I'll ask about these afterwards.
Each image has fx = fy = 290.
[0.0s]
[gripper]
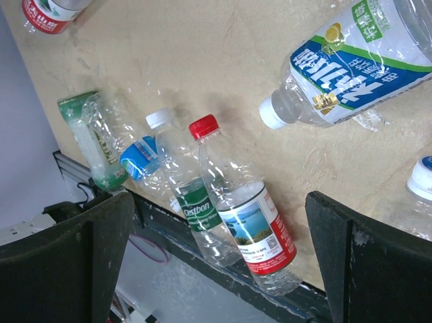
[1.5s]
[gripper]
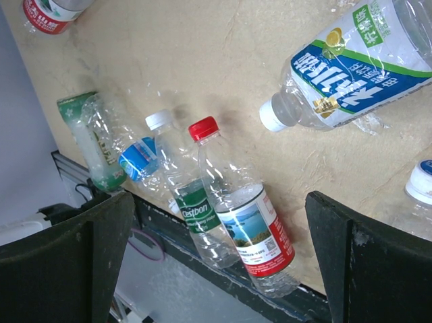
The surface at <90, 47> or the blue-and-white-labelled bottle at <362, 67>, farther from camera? surface at <90, 47>
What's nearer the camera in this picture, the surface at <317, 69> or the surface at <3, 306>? surface at <3, 306>
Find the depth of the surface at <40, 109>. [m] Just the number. 0.770
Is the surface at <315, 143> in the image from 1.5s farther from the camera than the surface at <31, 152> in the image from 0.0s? No.
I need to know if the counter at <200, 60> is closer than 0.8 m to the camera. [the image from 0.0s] Yes.
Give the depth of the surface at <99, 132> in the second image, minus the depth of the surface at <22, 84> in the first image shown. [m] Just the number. -0.258
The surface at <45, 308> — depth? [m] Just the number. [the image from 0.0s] 0.076
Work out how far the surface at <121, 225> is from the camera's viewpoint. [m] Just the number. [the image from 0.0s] 0.132
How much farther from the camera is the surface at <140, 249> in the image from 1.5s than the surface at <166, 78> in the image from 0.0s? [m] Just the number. 0.319
